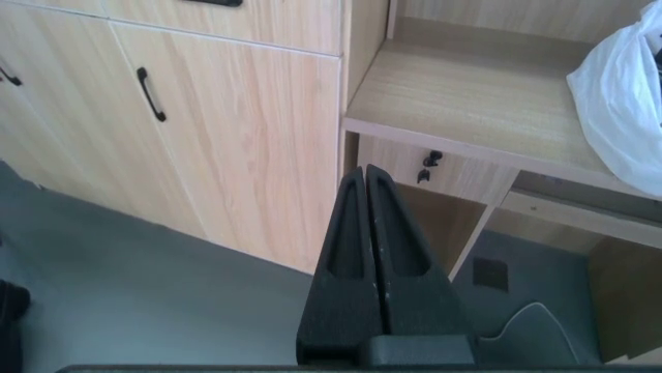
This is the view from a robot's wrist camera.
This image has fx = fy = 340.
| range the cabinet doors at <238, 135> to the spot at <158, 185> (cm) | 37.1 |
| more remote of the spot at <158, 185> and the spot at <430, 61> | spot at <158, 185> |
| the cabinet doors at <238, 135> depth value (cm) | 65.7 |
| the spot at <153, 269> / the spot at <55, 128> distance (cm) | 48.2 |
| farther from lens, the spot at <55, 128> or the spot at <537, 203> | spot at <55, 128> |
